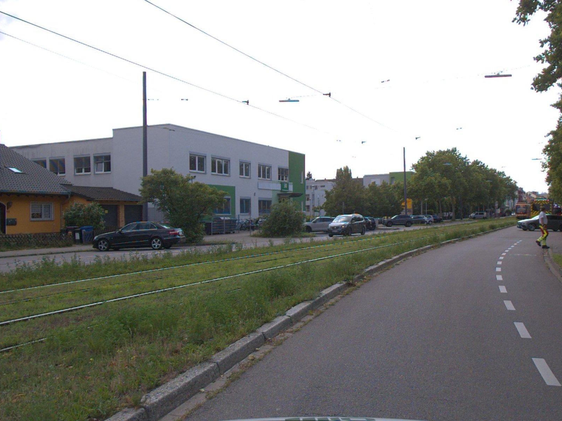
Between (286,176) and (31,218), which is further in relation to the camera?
(286,176)

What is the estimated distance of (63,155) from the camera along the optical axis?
55.5m

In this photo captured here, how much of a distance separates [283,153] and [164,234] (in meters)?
42.0

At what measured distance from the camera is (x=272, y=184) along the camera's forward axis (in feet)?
221

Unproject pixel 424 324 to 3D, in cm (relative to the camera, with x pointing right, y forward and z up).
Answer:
(197, 773, -149)

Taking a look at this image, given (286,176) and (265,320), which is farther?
(286,176)

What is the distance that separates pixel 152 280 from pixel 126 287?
1.17 m

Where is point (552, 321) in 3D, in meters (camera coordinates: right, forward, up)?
(3.83, 7.88, -1.49)

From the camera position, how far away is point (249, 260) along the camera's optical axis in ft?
63.7

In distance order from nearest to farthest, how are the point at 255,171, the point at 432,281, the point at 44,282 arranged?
the point at 432,281 → the point at 44,282 → the point at 255,171

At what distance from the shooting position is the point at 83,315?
9.07 metres

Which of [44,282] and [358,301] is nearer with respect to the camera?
[358,301]

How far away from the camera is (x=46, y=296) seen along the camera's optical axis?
36.0ft

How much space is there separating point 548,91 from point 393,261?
7379 mm

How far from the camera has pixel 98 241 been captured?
30183 millimetres

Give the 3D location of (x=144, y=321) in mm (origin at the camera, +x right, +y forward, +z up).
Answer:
(-1702, 7153, -1325)

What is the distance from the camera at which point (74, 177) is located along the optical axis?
180ft

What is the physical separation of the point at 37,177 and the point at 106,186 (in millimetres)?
10292

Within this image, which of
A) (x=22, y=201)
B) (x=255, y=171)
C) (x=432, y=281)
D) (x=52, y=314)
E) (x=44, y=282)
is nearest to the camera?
(x=52, y=314)

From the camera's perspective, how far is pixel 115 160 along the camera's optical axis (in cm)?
5271

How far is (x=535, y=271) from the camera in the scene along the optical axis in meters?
14.1

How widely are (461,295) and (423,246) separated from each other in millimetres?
12436

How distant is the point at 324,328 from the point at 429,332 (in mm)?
1355
